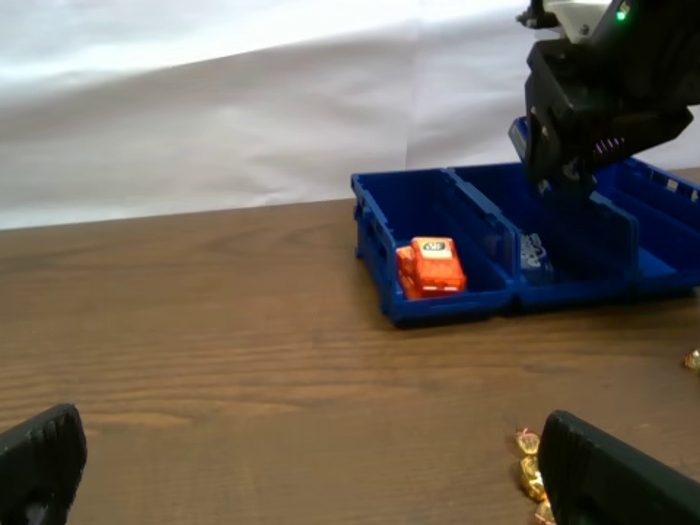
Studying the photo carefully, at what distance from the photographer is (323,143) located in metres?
0.58

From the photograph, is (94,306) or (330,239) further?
(330,239)

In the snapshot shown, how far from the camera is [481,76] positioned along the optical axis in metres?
0.58

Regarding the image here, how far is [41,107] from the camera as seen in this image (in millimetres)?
506

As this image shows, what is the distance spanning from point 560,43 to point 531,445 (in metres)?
0.26

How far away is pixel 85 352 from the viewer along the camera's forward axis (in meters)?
0.37

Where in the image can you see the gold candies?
[528,465]

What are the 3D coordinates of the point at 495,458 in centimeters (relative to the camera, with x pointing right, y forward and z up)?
(8.7, 29.5, -11.9)

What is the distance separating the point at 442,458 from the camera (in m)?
0.29

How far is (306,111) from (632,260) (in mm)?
366

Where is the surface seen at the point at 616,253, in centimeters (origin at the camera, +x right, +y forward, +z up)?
(21.8, 41.2, 0.8)

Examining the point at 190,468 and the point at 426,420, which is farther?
the point at 426,420

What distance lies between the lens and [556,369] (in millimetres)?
362

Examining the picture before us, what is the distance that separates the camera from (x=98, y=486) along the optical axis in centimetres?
26.7

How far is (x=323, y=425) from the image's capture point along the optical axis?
0.31 metres

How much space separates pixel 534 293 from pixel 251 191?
0.36 metres

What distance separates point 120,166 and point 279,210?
0.20 meters

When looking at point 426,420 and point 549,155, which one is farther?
point 549,155
